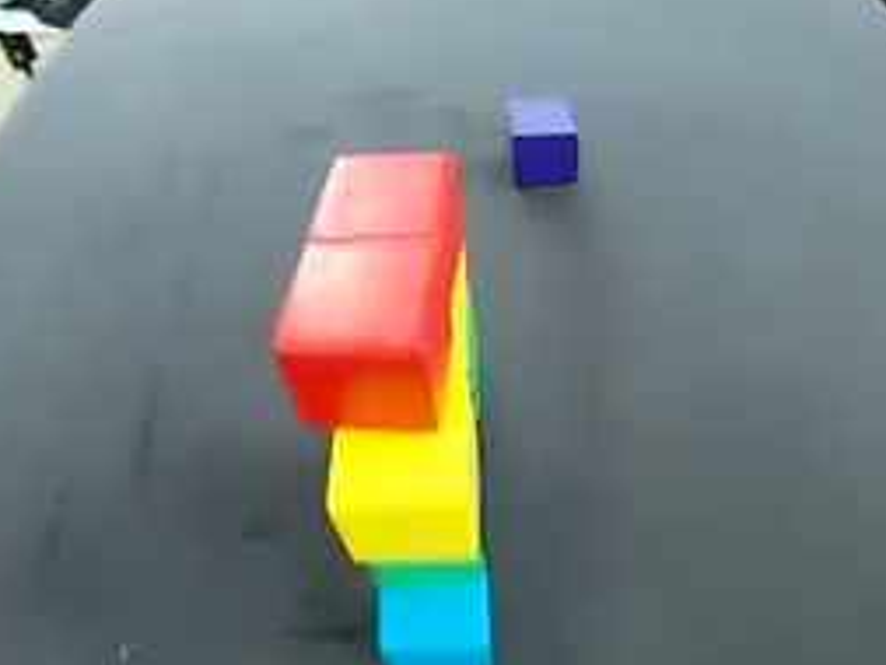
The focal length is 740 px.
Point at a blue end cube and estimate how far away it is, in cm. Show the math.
Location: (435, 638)
Opposite edges: (379, 623), (488, 623)
Span in pixels = 488 - 379 = 109 px
True span: about 3.0 cm
Distance = focal length * true span / span in pixels = 740 * 3.0 / 109 = 20.4 cm
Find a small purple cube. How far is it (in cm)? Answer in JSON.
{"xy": [544, 141], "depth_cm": 31.3}
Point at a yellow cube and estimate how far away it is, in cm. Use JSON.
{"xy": [404, 488], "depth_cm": 15.5}
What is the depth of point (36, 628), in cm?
23.9
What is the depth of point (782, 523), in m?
0.235
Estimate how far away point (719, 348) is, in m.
0.276
